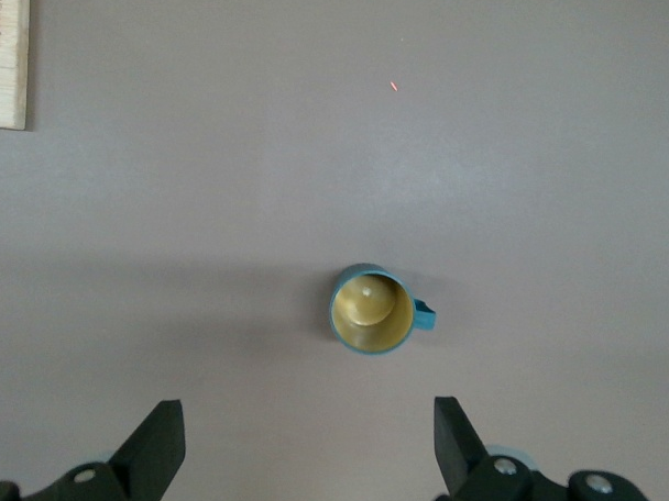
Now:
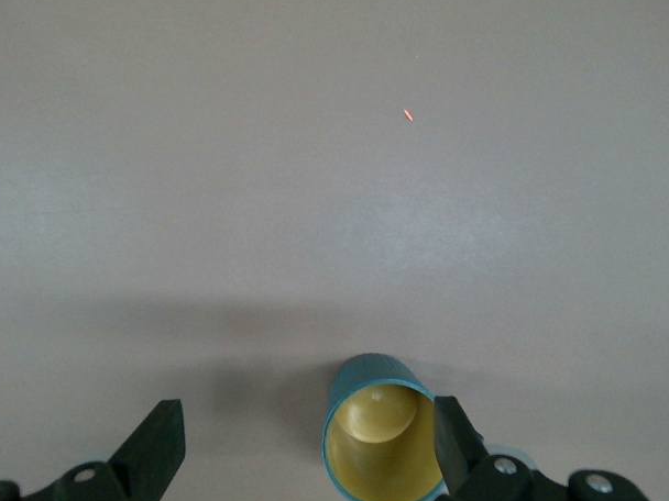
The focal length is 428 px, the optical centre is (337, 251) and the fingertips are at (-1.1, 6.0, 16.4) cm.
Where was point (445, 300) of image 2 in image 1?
[417, 225]
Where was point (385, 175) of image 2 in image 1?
[375, 132]
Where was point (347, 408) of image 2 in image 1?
[345, 301]
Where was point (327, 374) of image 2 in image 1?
[331, 278]
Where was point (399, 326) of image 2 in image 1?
[383, 244]
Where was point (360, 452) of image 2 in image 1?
[357, 329]
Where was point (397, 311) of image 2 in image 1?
[382, 233]
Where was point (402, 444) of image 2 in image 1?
[385, 324]
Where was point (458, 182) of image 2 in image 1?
[429, 138]
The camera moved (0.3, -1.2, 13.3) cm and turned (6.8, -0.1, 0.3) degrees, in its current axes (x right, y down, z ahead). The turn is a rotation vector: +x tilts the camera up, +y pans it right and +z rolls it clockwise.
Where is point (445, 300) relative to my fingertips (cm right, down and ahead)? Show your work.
In image 1: (417, 225)
Lens distortion: small
Corrected for the turn = (417, 225) rotated by (-6.8, 0.1, -0.3) degrees = (418, 275)
Parallax in x = 418 - 445 = -27 px
Pixels from centre = 418 - 337 = 81 px
Depth = (focal length · move right - pixels from centre · move ahead) / parallax = (428 · 0.3 - 81 · 13.3) / (-27) = (128.4 - 1077.3) / (-27) = -948.9 / (-27) = 35.1 cm
Right of the camera = (x - centre x) · depth / focal length = (445 - 337) · 35.1 / 428 = 8.9 cm
Down from the camera = (y - centre y) · depth / focal length = (300 - 251) · 35.1 / 428 = 4.0 cm
From the fingertips = (right, down, depth) - fingertips = (8.9, 4.0, 35.1) - (-1.1, 6.0, 16.4) = (10.0, -2.0, 18.7) cm
Between the fingers? no
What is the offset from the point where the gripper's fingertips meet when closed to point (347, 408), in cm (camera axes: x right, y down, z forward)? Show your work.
In image 1: (345, 301)
Lens distortion: small
Corrected for the turn = (345, 301) rotated by (-6.8, 0.1, -0.3) degrees = (346, 353)
Parallax in y = 353 - 408 = -55 px
Pixels from centre = 353 - 251 = 102 px
Depth = (focal length · move down - pixels from centre · move ahead) / parallax = (428 · (-1.2) - 102 · 13.3) / (-55) = (-513.6 - 1356.6) / (-55) = -1870.2 / (-55) = 34.0 cm
Right of the camera = (x - centre x) · depth / focal length = (347 - 337) · 34.0 / 428 = 0.8 cm
Down from the camera = (y - centre y) · depth / focal length = (408 - 251) · 34.0 / 428 = 12.5 cm
From the fingertips = (right, down, depth) - fingertips = (0.8, 12.5, 34.0) - (-1.1, 6.0, 16.4) = (1.9, 6.5, 17.6) cm
Between the fingers? no
